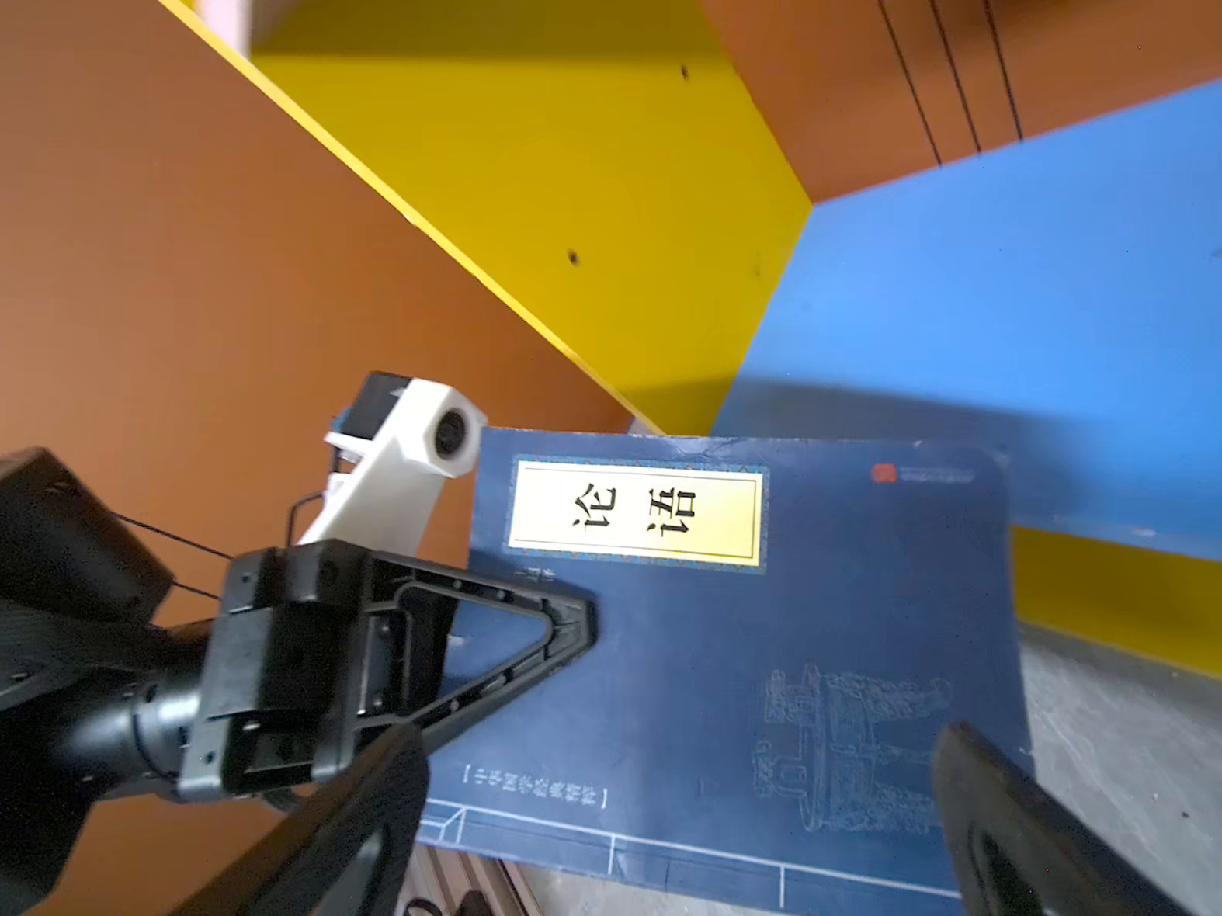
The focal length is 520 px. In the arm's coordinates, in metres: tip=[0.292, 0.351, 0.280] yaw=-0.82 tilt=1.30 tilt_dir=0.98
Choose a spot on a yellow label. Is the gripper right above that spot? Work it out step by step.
Yellow label: at (661, 512)
Where the gripper would land: (876, 826)
Offset right in the image ≈ -0.031 m
Offset up in the image ≈ 0.084 m
Image right, in the arm's axes = (cos(yaw), sin(yaw)) = (cos(-0.82), sin(-0.82)) = (0.682, -0.731)
Image up, in the arm's axes = (-sin(yaw), cos(yaw)) = (0.731, 0.682)
Move = offset right × image right + offset up × image up = -0.031 × (0.682, -0.731) + 0.084 × (0.731, 0.682) = (0.040, 0.080) m
Goal = tip + move = (0.292, 0.351) + (0.040, 0.080) = (0.332, 0.431) m
Length of the move = √(0.040² + 0.080²) = 0.089 m
Lined up (within 0.02 m)? 0.089 ≥ 0.02, so no
